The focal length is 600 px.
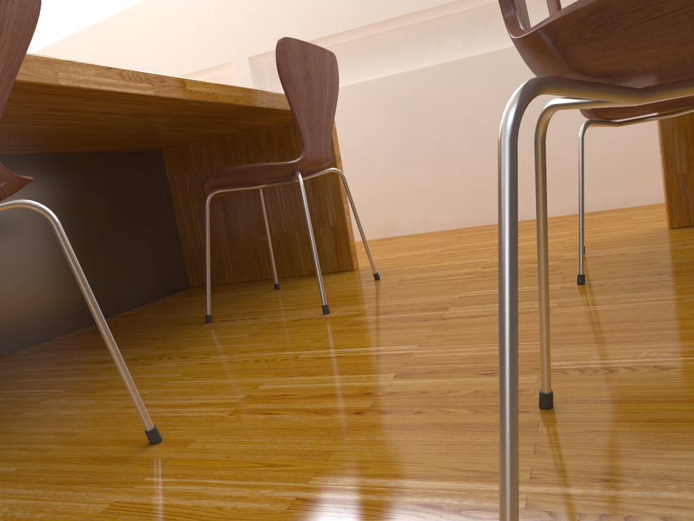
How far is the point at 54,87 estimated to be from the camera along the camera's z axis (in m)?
1.03

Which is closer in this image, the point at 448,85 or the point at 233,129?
the point at 233,129

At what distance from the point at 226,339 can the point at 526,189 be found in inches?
73.5

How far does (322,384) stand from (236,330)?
57 centimetres

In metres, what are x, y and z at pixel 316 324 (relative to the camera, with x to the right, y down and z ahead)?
(-0.07, 0.15, 1.42)

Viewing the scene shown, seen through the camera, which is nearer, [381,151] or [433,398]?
[433,398]

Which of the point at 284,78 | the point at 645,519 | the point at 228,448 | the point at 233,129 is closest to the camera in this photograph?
the point at 645,519

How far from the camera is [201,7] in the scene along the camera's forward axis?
10.7 ft

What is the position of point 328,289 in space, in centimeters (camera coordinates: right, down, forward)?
(-6, 9, 187)

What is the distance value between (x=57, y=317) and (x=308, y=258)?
86cm

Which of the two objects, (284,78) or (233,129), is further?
(233,129)

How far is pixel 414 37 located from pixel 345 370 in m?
2.47

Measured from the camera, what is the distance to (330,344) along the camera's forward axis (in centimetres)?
122

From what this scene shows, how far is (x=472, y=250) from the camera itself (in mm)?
2172

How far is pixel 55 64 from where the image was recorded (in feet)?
3.34

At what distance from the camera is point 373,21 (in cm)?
293

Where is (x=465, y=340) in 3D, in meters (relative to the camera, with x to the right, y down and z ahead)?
(0.22, 0.15, 1.09)

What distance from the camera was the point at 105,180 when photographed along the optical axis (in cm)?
208

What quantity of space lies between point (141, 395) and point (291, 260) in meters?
1.20

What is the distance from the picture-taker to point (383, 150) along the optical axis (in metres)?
3.03

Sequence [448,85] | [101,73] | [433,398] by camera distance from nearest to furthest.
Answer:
1. [433,398]
2. [101,73]
3. [448,85]

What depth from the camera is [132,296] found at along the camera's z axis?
2.14 meters

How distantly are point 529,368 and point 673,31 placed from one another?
2.11 ft
